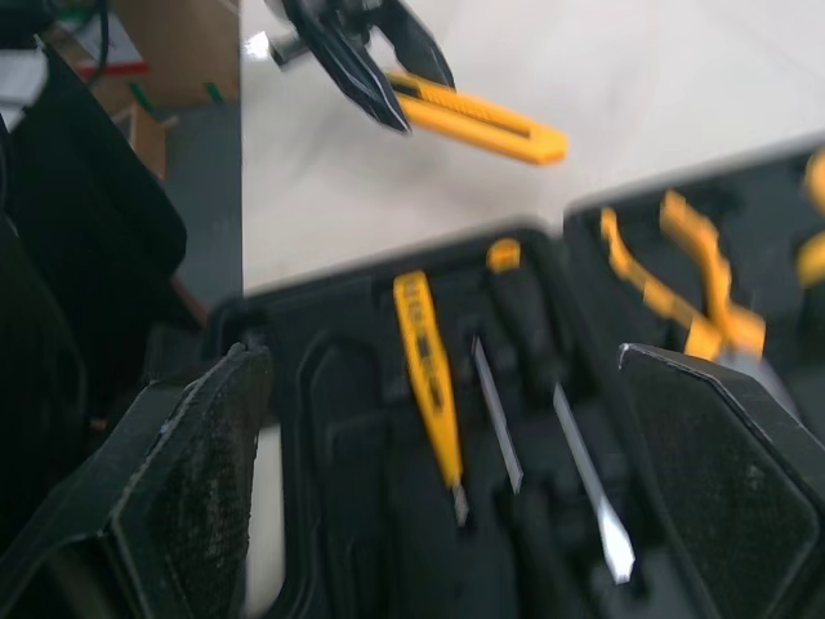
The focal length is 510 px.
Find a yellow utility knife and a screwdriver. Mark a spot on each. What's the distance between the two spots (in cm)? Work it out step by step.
Yellow utility knife: at (436, 108), depth ≈ 26.6 cm
Screwdriver: at (428, 364), depth ≈ 23.0 cm
Offset in the image plane ≈ 13.1 cm
Depth offset = 26.6 − 23.0 = 3.6 cm
Distance = √(offset in the image plane² + depth offset²) = √(13.1² + 3.6²) = 13.6 cm
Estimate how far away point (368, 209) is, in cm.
32.5
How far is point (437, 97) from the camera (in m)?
0.269
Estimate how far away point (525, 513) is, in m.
0.192
